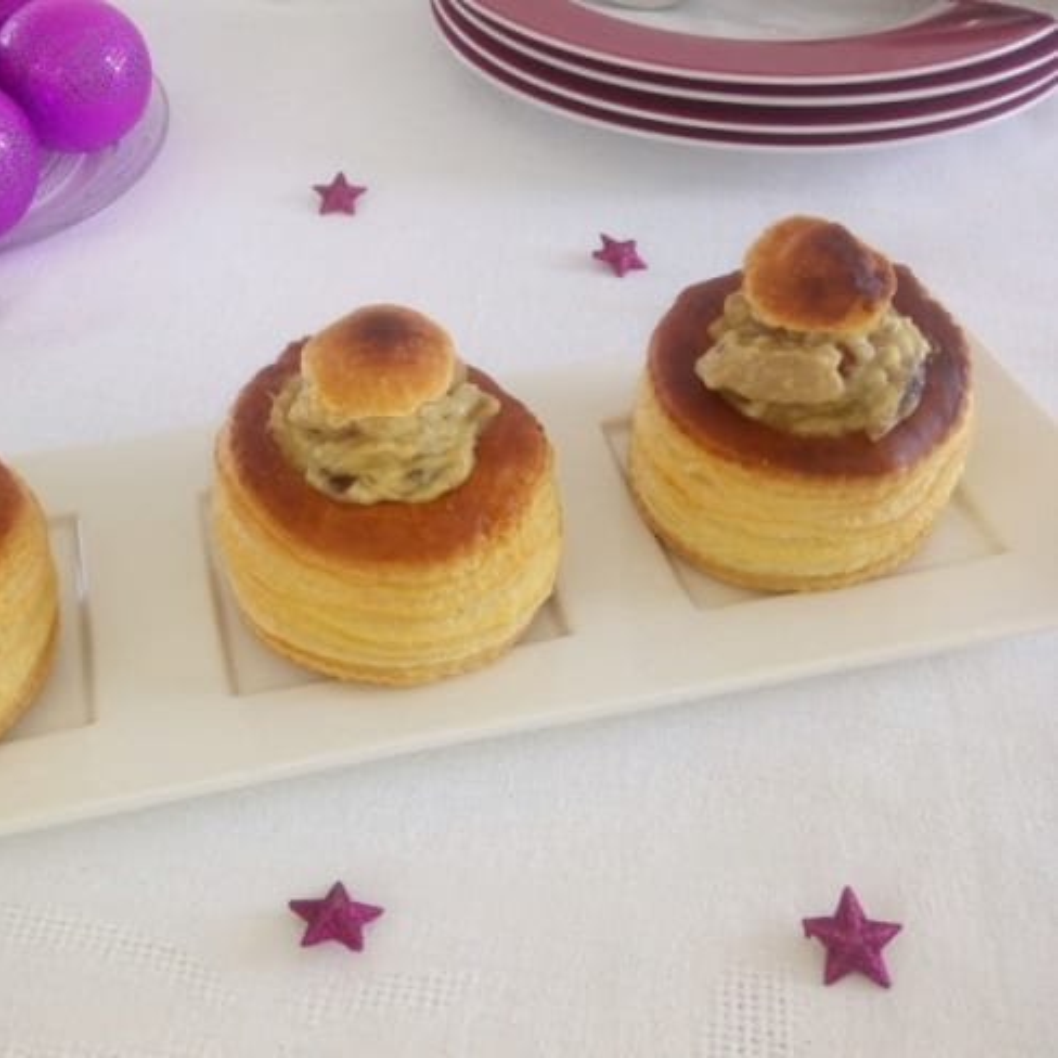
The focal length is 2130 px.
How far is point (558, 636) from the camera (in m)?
0.48
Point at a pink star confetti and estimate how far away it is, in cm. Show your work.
Position in the image: (853, 942)
Edge pixels: (833, 913), (889, 987)
Apparent size = √((889 - 833)² + (987 - 913)²) = 93 px
Physical size ≈ 1.9 cm
Distance = focal length · physical size / apparent size = 2130 · 1.9 / 93 = 43.5 cm
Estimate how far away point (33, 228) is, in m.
0.62
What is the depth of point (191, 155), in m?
0.68
